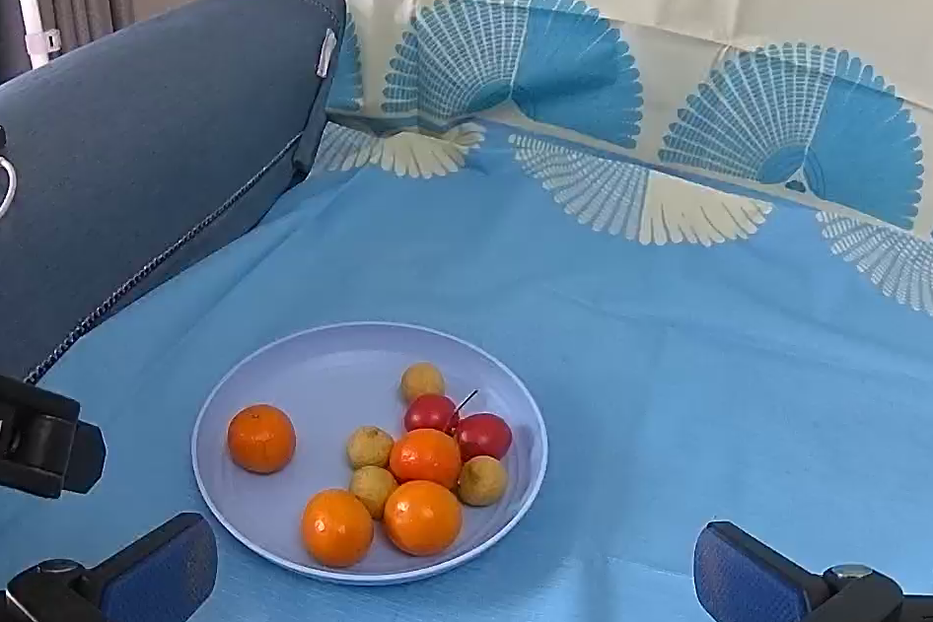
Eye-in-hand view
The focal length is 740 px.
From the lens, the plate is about 18 in away.
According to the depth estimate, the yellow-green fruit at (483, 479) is 15 in from the camera.
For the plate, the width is 8 in.
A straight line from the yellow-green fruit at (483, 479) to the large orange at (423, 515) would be 2 in long.
